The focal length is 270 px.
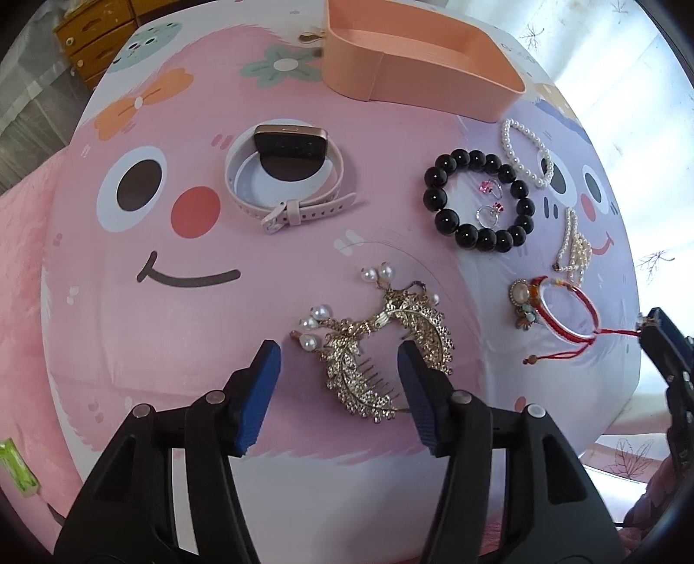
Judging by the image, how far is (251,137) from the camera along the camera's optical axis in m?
0.138

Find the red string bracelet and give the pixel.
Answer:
(581, 304)

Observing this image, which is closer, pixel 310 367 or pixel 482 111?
pixel 310 367

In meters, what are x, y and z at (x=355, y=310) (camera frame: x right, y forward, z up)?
(0.008, 0.143, -0.021)

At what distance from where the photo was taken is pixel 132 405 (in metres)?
0.114

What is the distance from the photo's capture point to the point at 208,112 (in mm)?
157

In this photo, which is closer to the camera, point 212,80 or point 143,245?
point 143,245

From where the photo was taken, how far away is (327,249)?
148 millimetres

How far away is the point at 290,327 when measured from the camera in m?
0.137

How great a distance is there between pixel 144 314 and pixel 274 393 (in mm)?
91

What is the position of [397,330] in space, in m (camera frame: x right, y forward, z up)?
(0.032, 0.144, -0.032)

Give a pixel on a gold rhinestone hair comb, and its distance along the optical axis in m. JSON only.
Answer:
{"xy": [360, 373], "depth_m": 0.137}

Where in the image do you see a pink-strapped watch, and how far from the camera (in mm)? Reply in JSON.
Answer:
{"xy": [304, 208], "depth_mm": 137}

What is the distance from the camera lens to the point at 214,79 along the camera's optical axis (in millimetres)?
164

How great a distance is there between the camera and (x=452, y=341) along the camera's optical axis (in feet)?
0.480

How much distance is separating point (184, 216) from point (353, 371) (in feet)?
0.443

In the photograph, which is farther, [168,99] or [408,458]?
[168,99]

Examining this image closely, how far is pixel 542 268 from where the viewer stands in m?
0.166

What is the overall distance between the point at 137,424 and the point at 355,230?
0.140m

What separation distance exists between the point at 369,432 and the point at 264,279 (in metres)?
0.104

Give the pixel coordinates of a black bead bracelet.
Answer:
(438, 208)
